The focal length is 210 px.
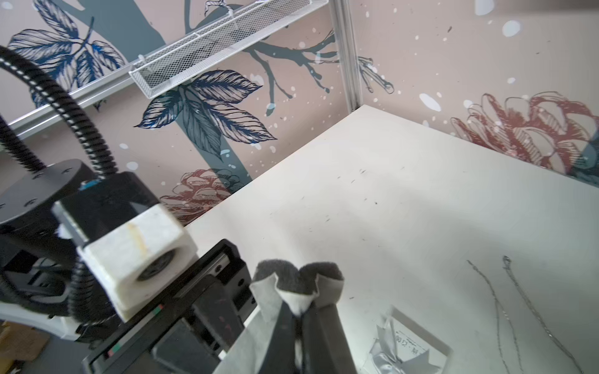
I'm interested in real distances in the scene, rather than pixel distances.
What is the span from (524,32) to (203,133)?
0.69 metres

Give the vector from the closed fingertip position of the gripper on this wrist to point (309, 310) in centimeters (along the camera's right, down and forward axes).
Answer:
(0.4, -0.5, -1.4)

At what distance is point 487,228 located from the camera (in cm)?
35.5

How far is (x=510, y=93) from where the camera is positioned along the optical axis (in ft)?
1.31

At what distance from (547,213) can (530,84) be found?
0.21 meters

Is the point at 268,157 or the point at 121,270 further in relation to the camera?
the point at 268,157

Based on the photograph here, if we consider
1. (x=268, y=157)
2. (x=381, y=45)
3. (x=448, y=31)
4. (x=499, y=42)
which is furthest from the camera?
(x=268, y=157)

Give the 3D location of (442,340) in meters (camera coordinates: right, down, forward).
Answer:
(0.197, 0.197, 0.285)

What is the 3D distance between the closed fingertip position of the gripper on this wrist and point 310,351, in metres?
0.03

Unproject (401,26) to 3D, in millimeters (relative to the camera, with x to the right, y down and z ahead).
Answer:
(251, -357, 506)

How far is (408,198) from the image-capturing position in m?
0.44

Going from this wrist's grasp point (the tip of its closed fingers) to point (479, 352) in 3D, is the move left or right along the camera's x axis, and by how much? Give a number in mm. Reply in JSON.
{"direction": "right", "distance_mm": 230}

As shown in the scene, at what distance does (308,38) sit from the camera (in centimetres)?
61.4

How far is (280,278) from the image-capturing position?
0.285 feet

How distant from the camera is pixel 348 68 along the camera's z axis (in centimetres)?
69.7

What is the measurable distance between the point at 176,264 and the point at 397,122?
65.4cm

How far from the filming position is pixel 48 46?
0.39 m

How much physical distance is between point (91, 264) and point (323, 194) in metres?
0.47

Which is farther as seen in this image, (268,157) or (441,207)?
(268,157)

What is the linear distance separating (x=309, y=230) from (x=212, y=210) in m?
0.33

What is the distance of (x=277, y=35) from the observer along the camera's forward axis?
57.3 cm

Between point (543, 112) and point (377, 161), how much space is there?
0.29 m

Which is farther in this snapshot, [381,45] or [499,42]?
[381,45]

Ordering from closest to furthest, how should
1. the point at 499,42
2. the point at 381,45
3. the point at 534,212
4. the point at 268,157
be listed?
1. the point at 534,212
2. the point at 499,42
3. the point at 381,45
4. the point at 268,157

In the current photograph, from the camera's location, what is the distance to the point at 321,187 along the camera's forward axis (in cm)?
54.7

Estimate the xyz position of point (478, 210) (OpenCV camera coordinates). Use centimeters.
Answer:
(32.6, 4.3, 37.9)

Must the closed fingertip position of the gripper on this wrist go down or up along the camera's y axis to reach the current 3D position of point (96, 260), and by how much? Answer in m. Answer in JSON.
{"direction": "up", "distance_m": 0.024}
